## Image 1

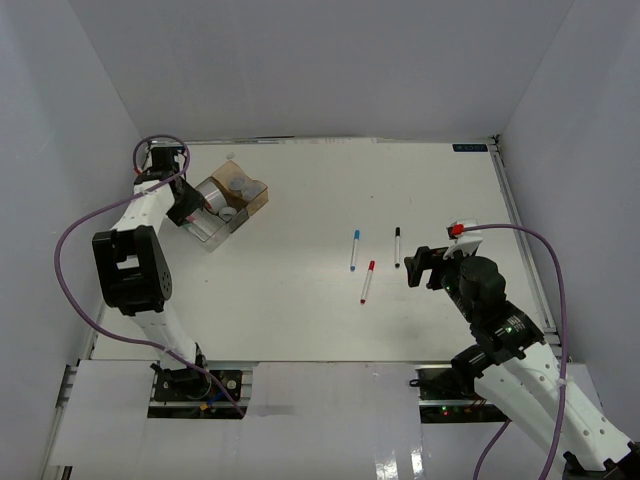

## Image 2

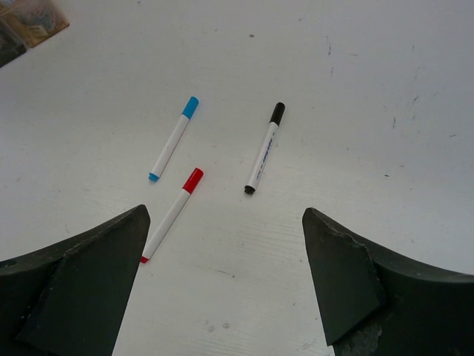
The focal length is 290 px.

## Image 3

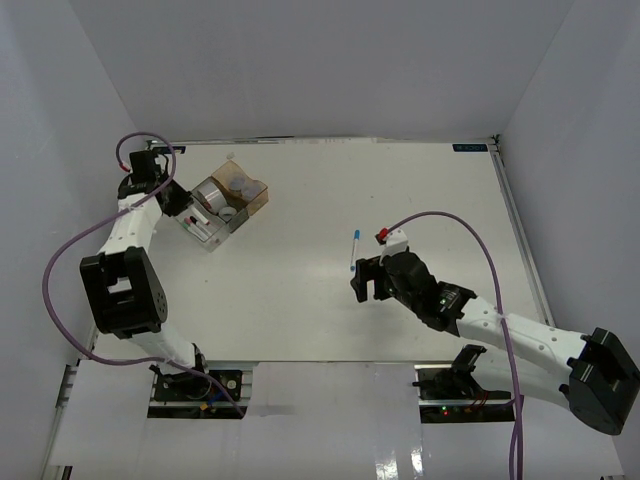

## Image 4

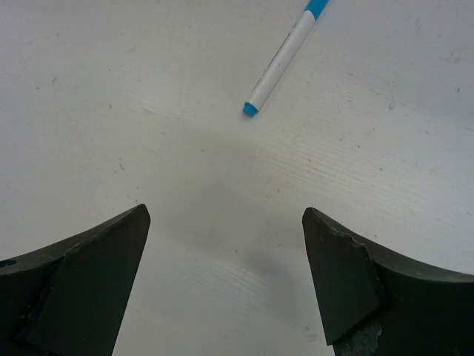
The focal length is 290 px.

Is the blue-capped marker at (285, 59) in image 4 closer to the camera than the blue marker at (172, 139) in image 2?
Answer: yes
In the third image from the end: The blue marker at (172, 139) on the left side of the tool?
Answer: yes
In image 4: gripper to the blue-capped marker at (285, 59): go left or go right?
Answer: right
